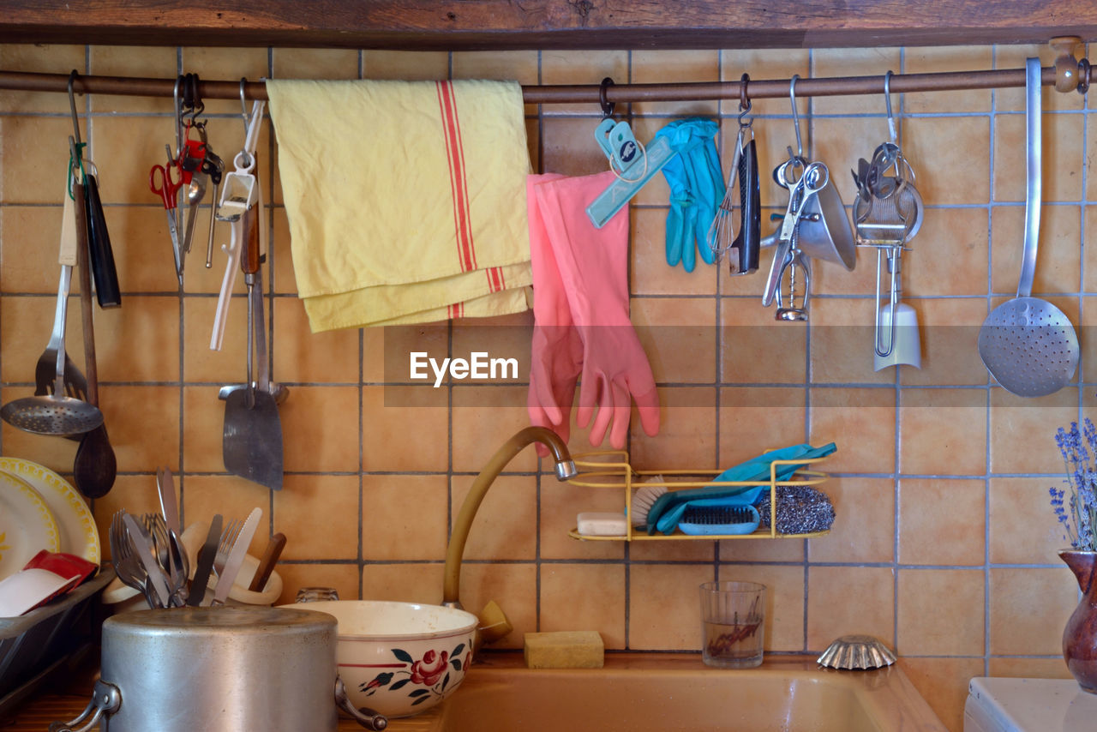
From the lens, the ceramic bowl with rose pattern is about 1.41 meters away.
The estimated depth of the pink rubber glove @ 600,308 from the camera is 1.60 meters.
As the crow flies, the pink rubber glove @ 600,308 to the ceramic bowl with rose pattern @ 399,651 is 0.44 meters.
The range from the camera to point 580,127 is 1.64 meters.
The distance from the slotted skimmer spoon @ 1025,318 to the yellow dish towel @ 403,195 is 0.70 meters.
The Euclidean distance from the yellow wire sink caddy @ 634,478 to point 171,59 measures 0.70 meters.
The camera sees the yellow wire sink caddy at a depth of 1.64 meters.
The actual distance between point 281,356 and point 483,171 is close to 0.31 meters.
